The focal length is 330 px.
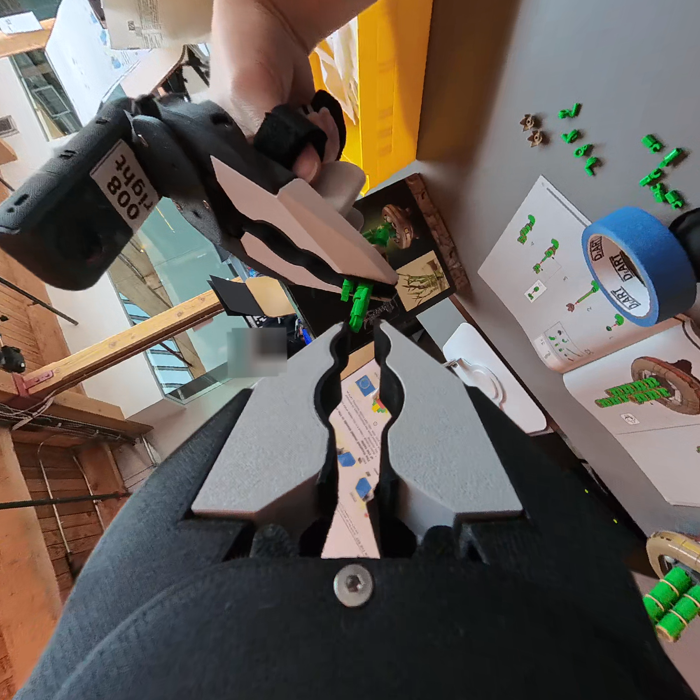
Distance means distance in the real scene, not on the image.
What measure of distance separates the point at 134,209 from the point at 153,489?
188mm

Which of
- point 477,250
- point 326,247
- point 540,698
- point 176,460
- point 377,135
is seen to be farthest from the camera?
point 477,250

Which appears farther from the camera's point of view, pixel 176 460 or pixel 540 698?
pixel 176 460

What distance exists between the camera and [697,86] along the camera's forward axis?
0.213 m

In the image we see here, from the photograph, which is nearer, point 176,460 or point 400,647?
point 400,647

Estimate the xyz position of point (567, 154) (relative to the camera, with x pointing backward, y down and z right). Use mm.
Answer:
(-306, -184, 207)

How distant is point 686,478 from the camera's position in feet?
1.169

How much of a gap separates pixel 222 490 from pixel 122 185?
0.193 meters

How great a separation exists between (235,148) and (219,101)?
0.073 meters

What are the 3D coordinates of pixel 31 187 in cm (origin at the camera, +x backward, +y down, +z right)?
(-15.9, -7.3, -14.4)

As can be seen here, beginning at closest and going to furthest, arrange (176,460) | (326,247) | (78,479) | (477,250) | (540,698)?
1. (540,698)
2. (176,460)
3. (326,247)
4. (477,250)
5. (78,479)

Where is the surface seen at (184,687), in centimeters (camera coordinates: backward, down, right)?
(-4.1, 4.2, -2.0)

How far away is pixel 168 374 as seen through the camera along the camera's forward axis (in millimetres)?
4432

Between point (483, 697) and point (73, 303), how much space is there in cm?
591.7

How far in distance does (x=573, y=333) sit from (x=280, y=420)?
418 mm

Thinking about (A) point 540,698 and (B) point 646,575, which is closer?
(A) point 540,698

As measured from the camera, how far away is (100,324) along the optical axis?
4.516 meters

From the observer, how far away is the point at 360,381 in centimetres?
56.9

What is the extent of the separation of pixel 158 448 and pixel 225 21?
526.5cm

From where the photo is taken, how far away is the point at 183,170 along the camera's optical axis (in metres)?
0.176

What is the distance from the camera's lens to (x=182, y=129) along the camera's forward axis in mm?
158

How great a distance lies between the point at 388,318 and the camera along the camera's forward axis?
1.644 feet

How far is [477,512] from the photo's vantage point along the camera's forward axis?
0.204 feet
